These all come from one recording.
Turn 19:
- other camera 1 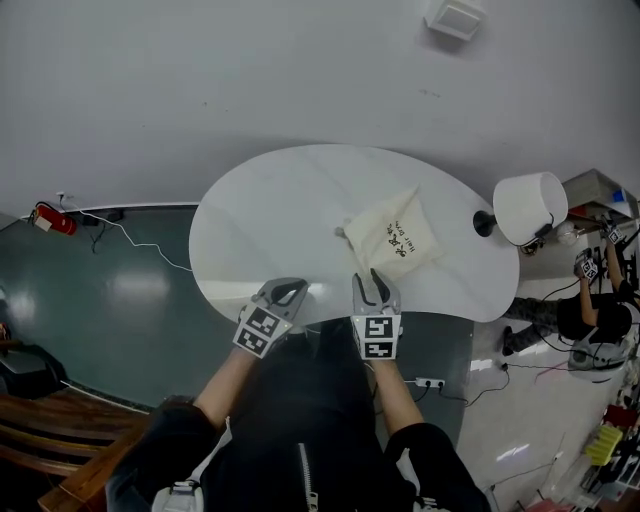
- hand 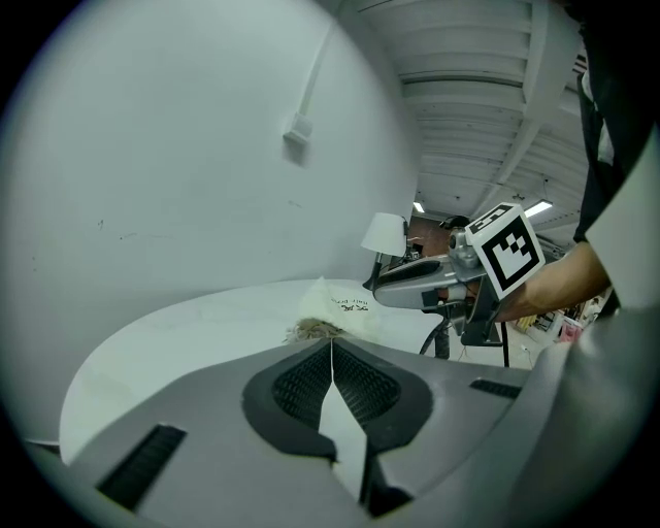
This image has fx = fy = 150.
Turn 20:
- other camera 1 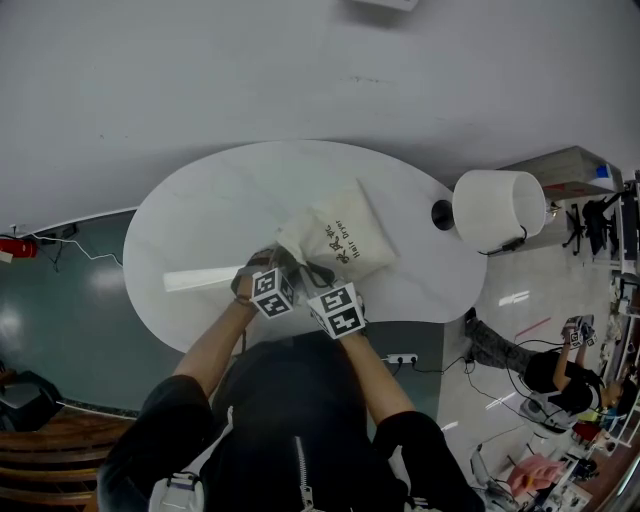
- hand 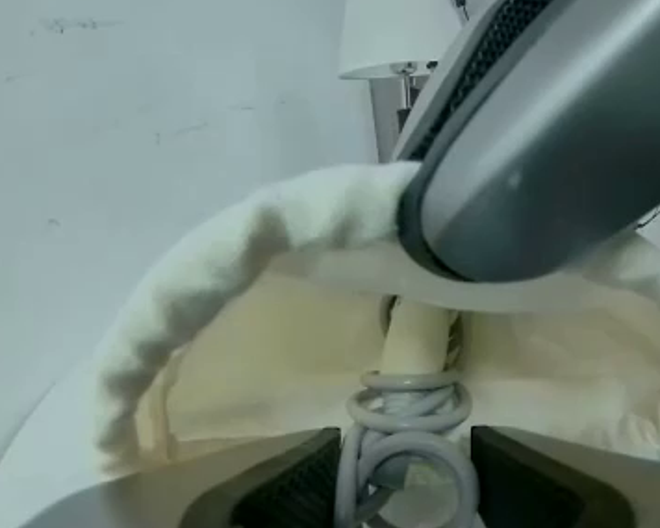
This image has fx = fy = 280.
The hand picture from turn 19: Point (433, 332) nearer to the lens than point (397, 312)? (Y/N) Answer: Y.
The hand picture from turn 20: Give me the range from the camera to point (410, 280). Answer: 63 mm.
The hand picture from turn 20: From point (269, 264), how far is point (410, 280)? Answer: 31 mm.
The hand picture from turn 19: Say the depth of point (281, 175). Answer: 477 mm.
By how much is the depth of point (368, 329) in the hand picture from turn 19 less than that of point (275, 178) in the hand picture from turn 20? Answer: 231 mm.
